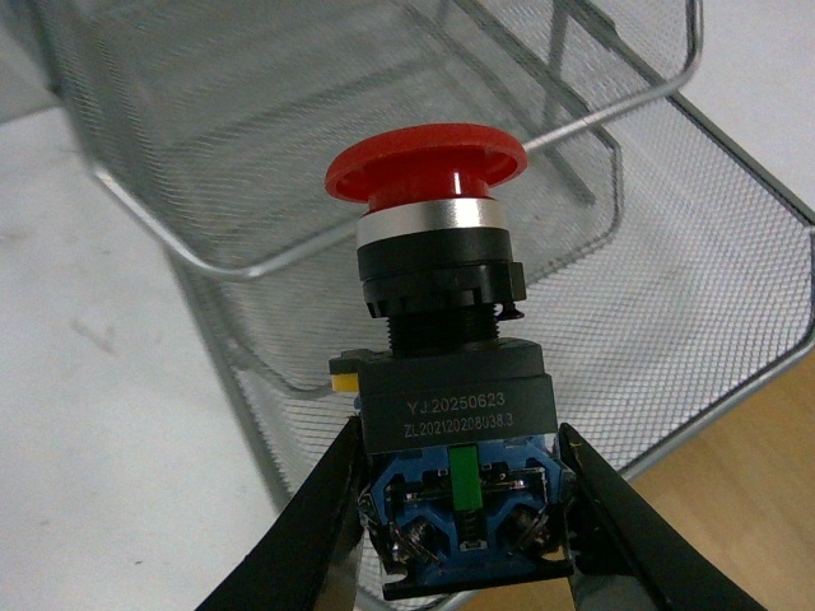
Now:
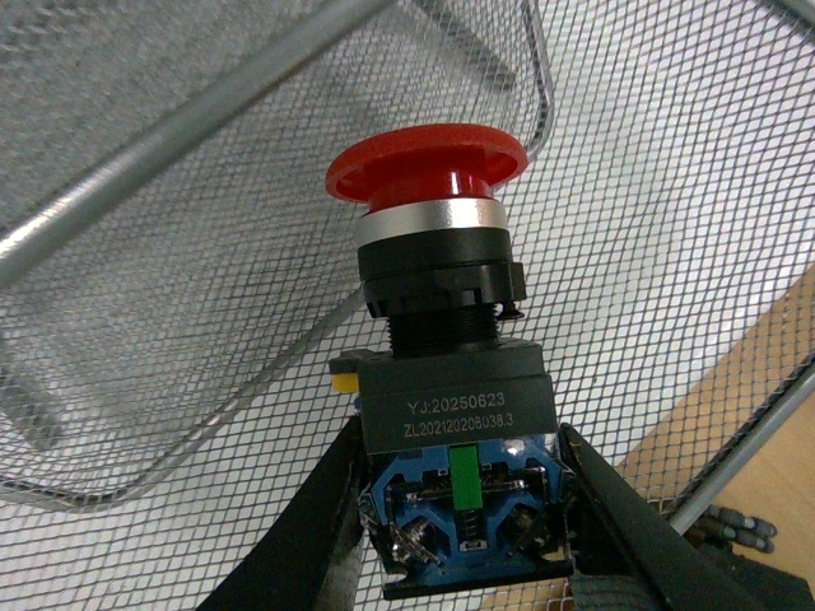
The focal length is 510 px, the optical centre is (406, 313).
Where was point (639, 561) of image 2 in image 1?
on the gripper
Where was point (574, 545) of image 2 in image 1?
on the gripper
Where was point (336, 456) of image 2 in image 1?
on the gripper
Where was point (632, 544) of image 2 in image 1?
on the gripper
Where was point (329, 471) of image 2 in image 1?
on the gripper
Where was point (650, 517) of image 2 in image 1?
on the gripper
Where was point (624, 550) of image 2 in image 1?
on the gripper
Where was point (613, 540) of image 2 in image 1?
on the gripper
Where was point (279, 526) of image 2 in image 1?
on the gripper
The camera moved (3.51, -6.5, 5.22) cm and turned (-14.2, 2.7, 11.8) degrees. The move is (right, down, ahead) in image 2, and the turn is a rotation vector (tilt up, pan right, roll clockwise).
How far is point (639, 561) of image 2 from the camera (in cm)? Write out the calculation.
Match in image 1: it moves with the camera, so can't triangulate
Depth ≈ 6.7 cm
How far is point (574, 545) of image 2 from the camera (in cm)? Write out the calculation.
Match in image 1: it moves with the camera, so can't triangulate
Depth ≈ 8.5 cm
